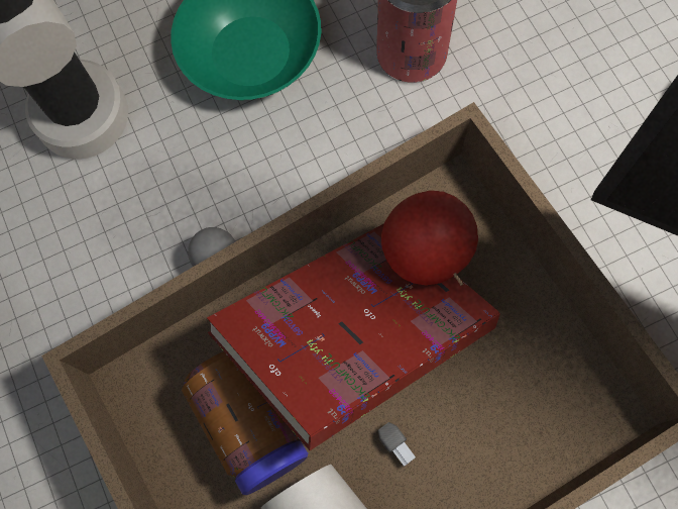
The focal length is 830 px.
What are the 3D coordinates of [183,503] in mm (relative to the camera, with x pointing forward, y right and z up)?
(669, -126, -202)

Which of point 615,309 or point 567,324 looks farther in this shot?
point 567,324

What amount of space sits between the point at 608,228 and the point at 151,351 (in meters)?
0.408

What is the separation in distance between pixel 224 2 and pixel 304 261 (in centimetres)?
26.6

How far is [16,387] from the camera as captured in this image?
0.704 metres

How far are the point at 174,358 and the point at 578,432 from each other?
0.339m

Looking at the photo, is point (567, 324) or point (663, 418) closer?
point (663, 418)

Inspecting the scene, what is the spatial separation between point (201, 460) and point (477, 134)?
35.0cm

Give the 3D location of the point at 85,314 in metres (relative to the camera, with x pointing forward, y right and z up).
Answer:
(0.721, -0.223, -0.053)

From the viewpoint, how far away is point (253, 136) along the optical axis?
766 mm

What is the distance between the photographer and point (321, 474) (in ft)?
1.994

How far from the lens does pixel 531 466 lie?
67.1cm

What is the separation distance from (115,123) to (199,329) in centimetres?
20.4

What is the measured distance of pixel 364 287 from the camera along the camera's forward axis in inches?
25.56

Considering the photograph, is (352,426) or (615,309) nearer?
(615,309)

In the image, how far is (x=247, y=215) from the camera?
0.744 metres

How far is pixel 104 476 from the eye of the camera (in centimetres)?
60.7

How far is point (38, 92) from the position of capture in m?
0.676

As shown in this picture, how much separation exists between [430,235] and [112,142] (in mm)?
330

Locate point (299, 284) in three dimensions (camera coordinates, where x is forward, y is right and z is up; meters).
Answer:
(0.646, -0.031, -0.023)

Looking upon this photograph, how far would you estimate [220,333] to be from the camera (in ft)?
1.993
